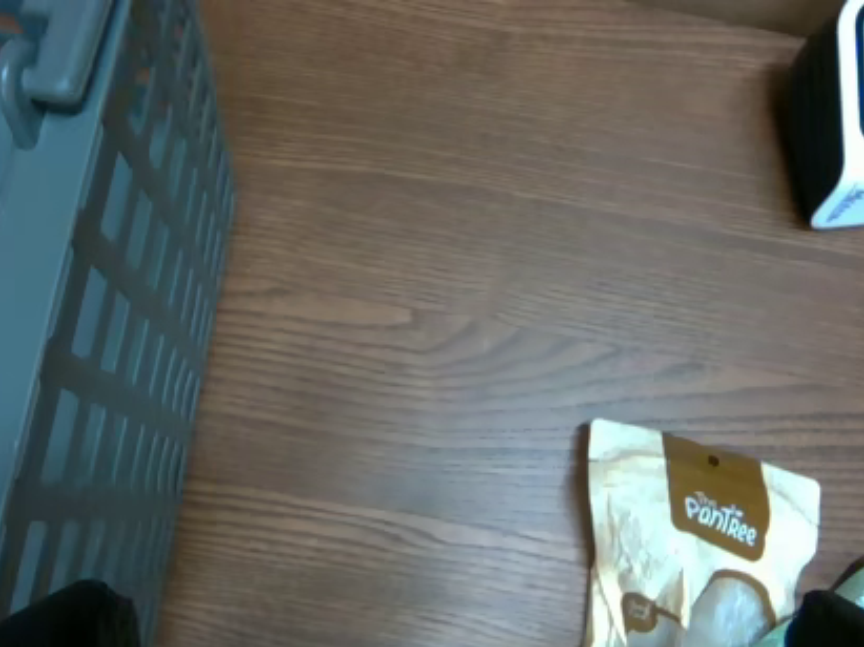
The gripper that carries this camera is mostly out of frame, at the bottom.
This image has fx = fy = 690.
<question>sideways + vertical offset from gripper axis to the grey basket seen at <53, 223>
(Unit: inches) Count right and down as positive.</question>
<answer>(-3.4, -1.5)</answer>
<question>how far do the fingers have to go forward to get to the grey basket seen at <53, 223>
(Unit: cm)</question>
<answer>7.6</answer>
